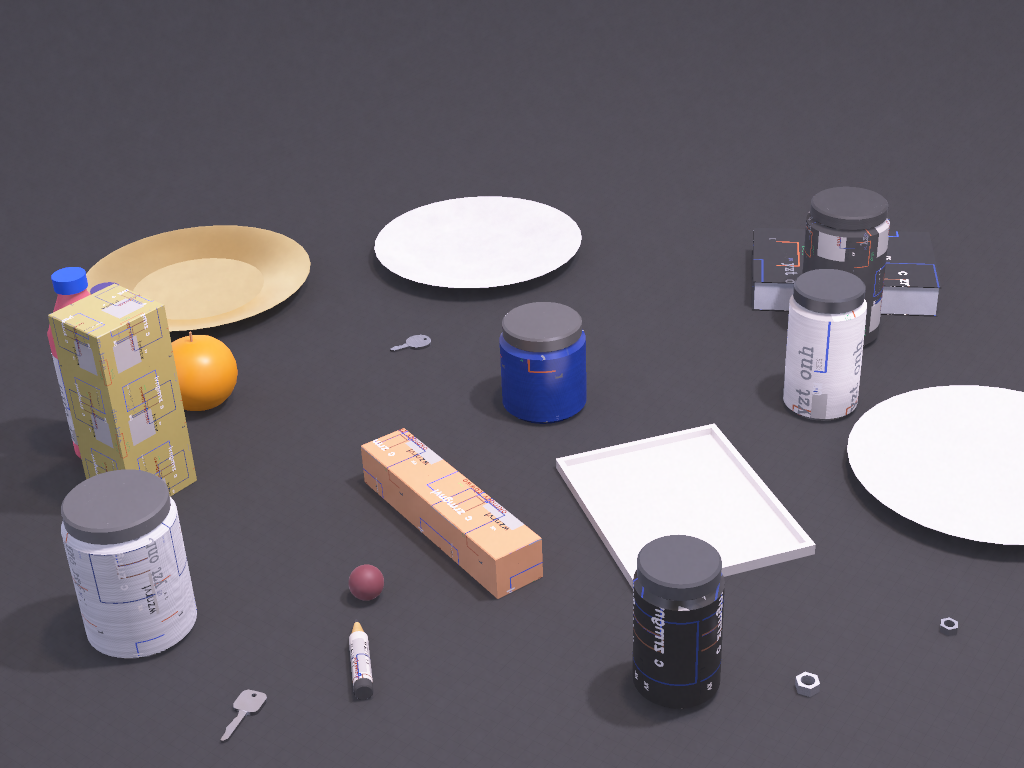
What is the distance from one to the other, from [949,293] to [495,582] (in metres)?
0.70

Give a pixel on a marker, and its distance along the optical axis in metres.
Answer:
(360,663), 1.119 metres

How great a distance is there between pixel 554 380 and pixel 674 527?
0.20m

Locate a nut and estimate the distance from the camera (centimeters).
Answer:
(807, 680), 110.0 centimeters

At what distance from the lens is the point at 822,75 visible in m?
2.20

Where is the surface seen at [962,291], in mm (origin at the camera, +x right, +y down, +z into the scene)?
(494, -101, 1611)

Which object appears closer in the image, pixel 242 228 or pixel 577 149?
pixel 242 228

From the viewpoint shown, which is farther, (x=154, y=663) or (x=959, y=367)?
(x=959, y=367)

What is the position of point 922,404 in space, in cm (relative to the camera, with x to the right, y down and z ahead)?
(39.0, 1.9, 139.6)

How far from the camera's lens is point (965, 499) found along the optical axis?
1283 mm

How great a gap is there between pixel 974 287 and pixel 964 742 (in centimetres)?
70.2

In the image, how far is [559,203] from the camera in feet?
6.07

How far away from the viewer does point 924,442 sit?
53.52 inches

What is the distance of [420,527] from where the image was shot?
4.192 feet

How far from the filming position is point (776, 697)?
42.96 inches

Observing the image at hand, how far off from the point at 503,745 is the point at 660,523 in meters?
0.29

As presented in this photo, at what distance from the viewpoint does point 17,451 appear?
141.5 cm

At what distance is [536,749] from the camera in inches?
41.58

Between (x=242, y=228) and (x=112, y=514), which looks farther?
(x=242, y=228)
